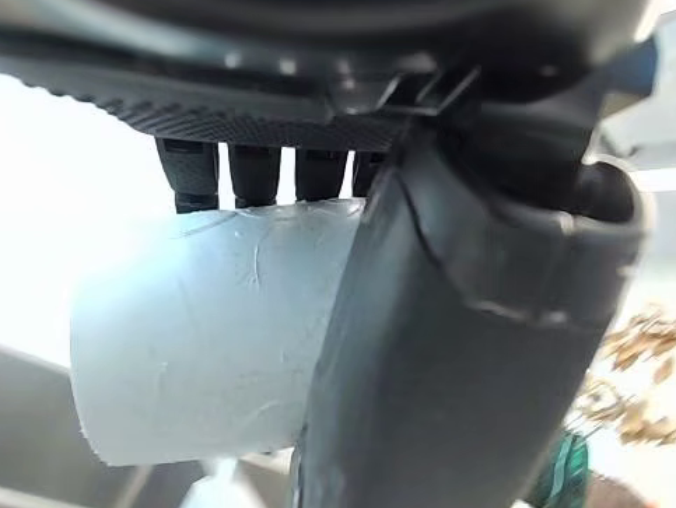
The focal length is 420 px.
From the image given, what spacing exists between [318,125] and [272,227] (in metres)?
0.032

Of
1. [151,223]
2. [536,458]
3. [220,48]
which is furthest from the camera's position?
[151,223]

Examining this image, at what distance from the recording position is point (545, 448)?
0.223 feet

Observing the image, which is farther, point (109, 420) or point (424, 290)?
point (109, 420)

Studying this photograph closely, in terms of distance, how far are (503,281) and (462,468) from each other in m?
0.034

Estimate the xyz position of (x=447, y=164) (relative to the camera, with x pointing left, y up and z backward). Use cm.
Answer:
(-1.3, 1.1, -5.3)

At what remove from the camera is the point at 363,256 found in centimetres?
6.3

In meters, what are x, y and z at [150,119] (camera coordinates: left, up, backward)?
(0.032, 0.023, -0.072)

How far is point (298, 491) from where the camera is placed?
86 millimetres

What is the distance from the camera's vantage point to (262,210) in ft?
0.327

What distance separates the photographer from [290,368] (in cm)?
8.6

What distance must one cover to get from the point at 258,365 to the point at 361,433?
29mm

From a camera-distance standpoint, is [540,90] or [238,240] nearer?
[540,90]

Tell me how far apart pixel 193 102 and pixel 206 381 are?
0.180 feet

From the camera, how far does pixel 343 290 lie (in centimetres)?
6.9

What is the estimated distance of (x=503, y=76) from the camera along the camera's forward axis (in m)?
0.051

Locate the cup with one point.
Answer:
[196,340]

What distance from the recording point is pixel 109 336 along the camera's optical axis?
0.288 ft
